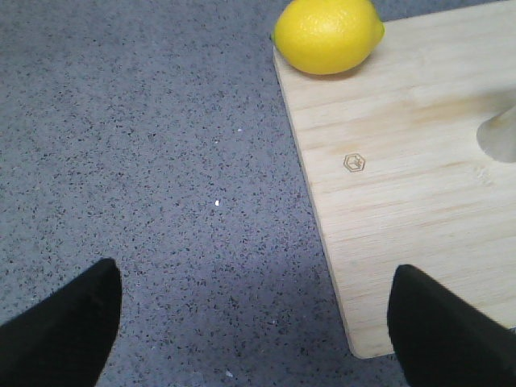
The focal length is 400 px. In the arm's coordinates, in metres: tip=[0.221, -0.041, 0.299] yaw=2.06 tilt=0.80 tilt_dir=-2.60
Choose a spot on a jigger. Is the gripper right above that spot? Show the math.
Jigger: pixel (497, 132)
Spot straight below the gripper: (262, 335)
Gap right in the image: about 0.180 m
Gap up in the image: about 0.149 m
Image right, in the arm's axes = (cos(yaw), sin(yaw)) = (cos(2.06), sin(2.06)) = (-0.470, 0.883)
Image up, in the arm's axes = (-sin(yaw), cos(yaw)) = (-0.883, -0.470)
Move = gap right * image right + gap up * image up = 0.180 * (-0.470, 0.883) + 0.149 * (-0.883, -0.470) = (-0.216, 0.089) m
Goal = tip + move = (0.221, -0.041) + (-0.216, 0.089) = (0.005, 0.048) m
Distance to move = sqrt((-0.216)^2 + 0.089^2) = 0.234 m
Lined up (within 0.02 m)? 0.234 >= 0.02, so no
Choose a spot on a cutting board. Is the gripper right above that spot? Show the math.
Cutting board: pixel (405, 189)
Spot straight below the gripper: (262, 335)
Gap right in the image: about 0.110 m
Gap up in the image: about 0.107 m
Image right, in the arm's axes = (cos(yaw), sin(yaw)) = (cos(2.06), sin(2.06)) = (-0.470, 0.883)
Image up, in the arm's axes = (-sin(yaw), cos(yaw)) = (-0.883, -0.470)
Move = gap right * image right + gap up * image up = 0.110 * (-0.470, 0.883) + 0.107 * (-0.883, -0.470) = (-0.146, 0.047) m
Goal = tip + move = (0.221, -0.041) + (-0.146, 0.047) = (0.075, 0.006) m
Distance to move = sqrt((-0.146)^2 + 0.047^2) = 0.153 m
Lined up (within 0.02 m)? 0.153 >= 0.02, so no
